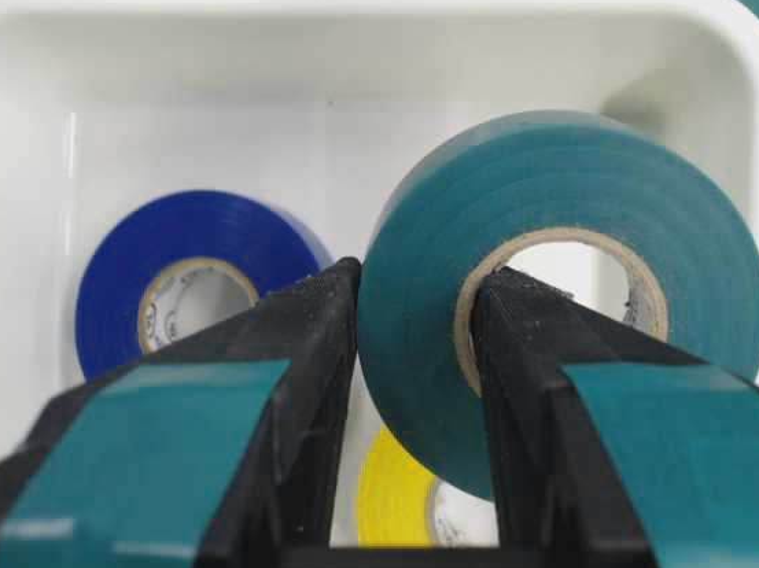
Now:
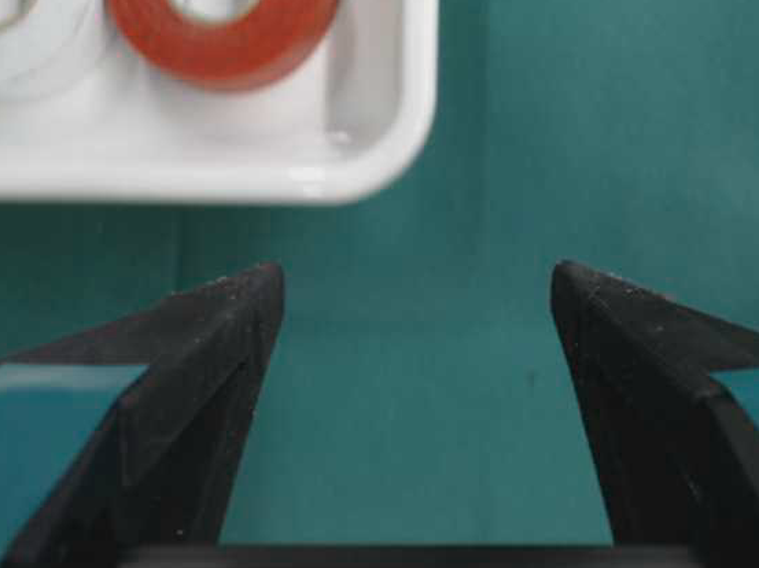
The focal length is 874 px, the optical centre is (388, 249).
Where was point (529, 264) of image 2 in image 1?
out of view
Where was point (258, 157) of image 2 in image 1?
out of view
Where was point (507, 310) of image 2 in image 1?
out of view
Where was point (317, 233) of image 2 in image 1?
out of view
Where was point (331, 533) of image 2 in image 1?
out of view
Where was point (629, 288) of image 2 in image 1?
on the gripper
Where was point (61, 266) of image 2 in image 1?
out of view
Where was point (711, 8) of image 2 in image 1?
out of view
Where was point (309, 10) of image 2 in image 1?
out of view
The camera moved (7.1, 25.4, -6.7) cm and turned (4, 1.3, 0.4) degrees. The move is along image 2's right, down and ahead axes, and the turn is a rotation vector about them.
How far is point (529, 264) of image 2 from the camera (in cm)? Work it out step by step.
In image 1: out of view, so can't triangulate
Depth by eye ≈ 28.0 cm
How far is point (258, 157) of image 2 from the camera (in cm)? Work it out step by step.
In image 1: out of view, so can't triangulate
Depth by eye ≈ 29.4 cm
